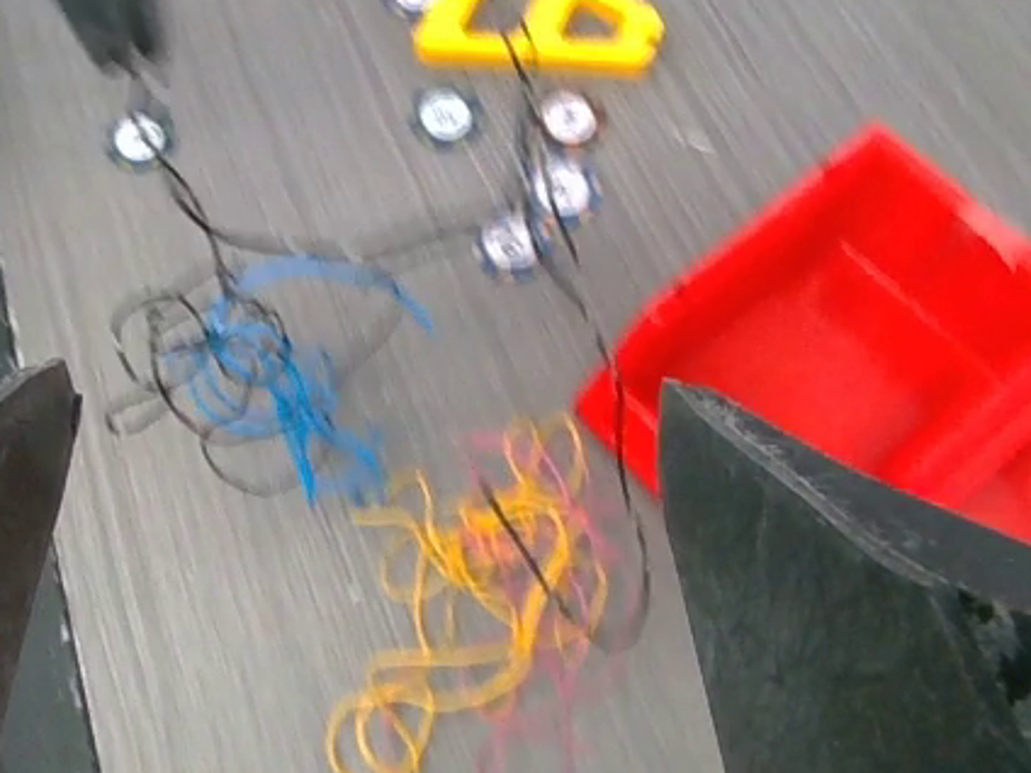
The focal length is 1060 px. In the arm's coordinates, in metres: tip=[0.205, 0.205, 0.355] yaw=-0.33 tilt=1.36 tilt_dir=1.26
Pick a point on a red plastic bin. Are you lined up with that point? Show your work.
Red plastic bin: at (886, 324)
Where the gripper would land if lowered straight down: (442, 679)
Offset right in the picture ~ 0.217 m
Offset up in the picture ~ 0.159 m
Picture right, in the arm's axes = (cos(yaw), sin(yaw)) = (cos(-0.33), sin(-0.33)) = (0.946, -0.324)
Picture up, in the arm's axes = (-sin(yaw), cos(yaw)) = (0.324, 0.946)
Move = offset right * picture right + offset up * picture up = 0.217 * (0.946, -0.324) + 0.159 * (0.324, 0.946) = (0.257, 0.080) m
New position = tip + move = (0.205, 0.205) + (0.257, 0.080) = (0.462, 0.285) m
Distance to move = sqrt(0.257**2 + 0.080**2) = 0.269 m
Lined up (within 0.02 m)? 0.269 >= 0.02, so no
